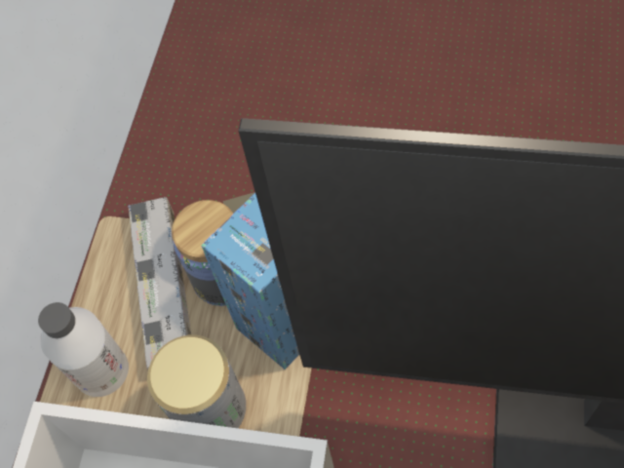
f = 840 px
Figure out whether the surface at (416, 146) or the can @ (196, 383) is nearer the camera. -> the surface at (416, 146)
Please tell me whether the surface at (161, 75) or the surface at (139, 343) is farther from the camera. -> the surface at (161, 75)
Identify the one closer to the camera: the surface at (224, 188) or the surface at (286, 324). -> the surface at (286, 324)
What's the distance from my viewpoint to the box @ (158, 275) (m)? No need to be exact. -> 0.88 m
